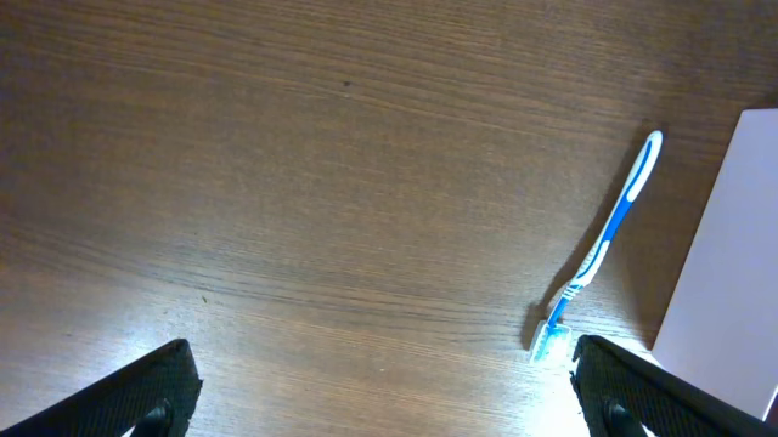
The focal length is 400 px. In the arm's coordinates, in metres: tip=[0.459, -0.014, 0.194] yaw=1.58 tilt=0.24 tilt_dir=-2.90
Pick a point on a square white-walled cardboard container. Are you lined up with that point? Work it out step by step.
Square white-walled cardboard container: pixel (717, 340)
Spot straight below the gripper: (404, 205)
Error right in the picture ≈ 0.194 m
Error up in the picture ≈ -0.068 m
Picture right, in the arm's axes = (cos(yaw), sin(yaw)) = (cos(1.58), sin(1.58)) = (-0.009, 1.000)
Picture up, in the arm's axes = (-sin(yaw), cos(yaw)) = (-1.000, -0.009)
Move = error right × picture right + error up × picture up = 0.194 × (-0.009, 1.000) + (-0.068) × (-1.000, -0.009) = (0.066, 0.195) m
Goal = tip + move = (0.459, -0.014) + (0.066, 0.195) = (0.525, 0.181) m
Distance to move = √(0.066² + 0.195²) = 0.206 m
Lined up (within 0.02 m)? 0.206 ≥ 0.02, so no
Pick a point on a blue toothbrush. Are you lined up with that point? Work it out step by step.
Blue toothbrush: pixel (552, 338)
Spot straight below the gripper: (404, 205)
Error right in the picture ≈ 0.115 m
Error up in the picture ≈ -0.099 m
Picture right, in the arm's axes = (cos(yaw), sin(yaw)) = (cos(1.58), sin(1.58)) = (-0.009, 1.000)
Picture up, in the arm's axes = (-sin(yaw), cos(yaw)) = (-1.000, -0.009)
Move = error right × picture right + error up × picture up = 0.115 × (-0.009, 1.000) + (-0.099) × (-1.000, -0.009) = (0.098, 0.116) m
Goal = tip + move = (0.459, -0.014) + (0.098, 0.116) = (0.557, 0.102) m
Distance to move = √(0.098² + 0.116²) = 0.152 m
Lined up (within 0.02 m)? 0.152 ≥ 0.02, so no
